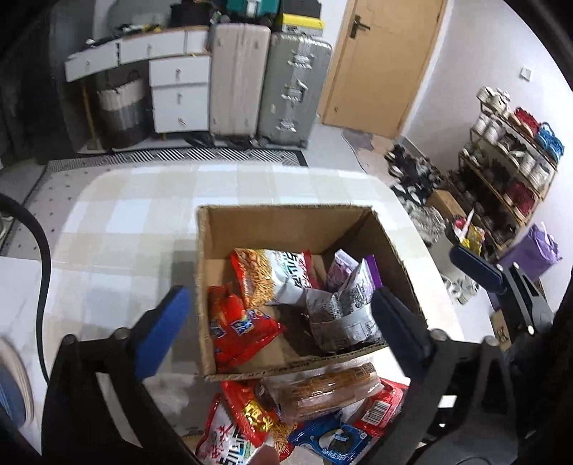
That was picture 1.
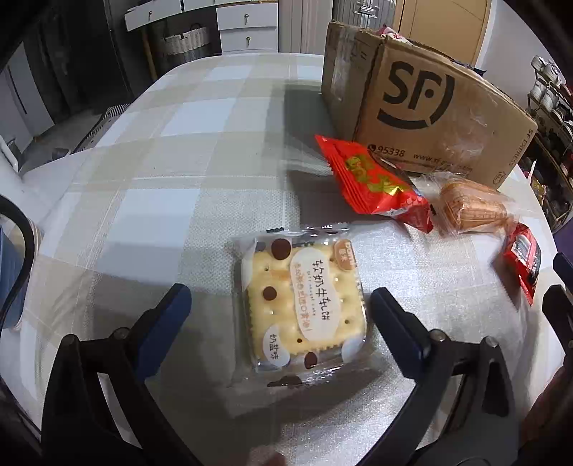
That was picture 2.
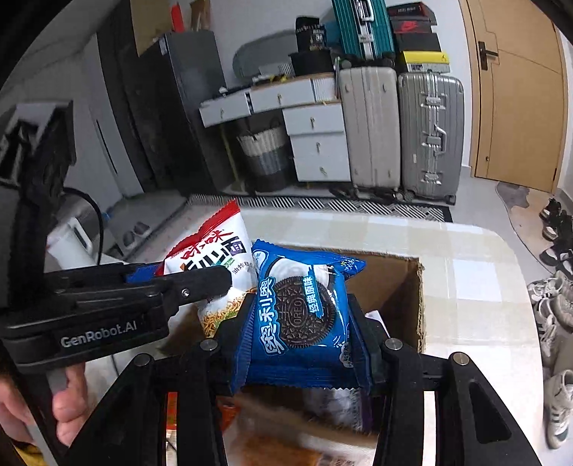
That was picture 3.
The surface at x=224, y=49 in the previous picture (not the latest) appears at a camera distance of 125.3 cm.
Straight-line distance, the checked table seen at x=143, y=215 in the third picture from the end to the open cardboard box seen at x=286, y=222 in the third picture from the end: 27.7 cm.
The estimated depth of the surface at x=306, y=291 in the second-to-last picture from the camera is 12.6 cm.
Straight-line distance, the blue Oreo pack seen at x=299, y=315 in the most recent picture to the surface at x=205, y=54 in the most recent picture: 258.1 cm.
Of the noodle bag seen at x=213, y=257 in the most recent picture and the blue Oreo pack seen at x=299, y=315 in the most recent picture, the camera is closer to the blue Oreo pack.
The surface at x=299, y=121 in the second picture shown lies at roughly 25.0 cm from the camera.
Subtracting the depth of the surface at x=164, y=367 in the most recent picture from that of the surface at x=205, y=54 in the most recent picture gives 165.6 cm.
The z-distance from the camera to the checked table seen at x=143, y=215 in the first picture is 35.2 cm.
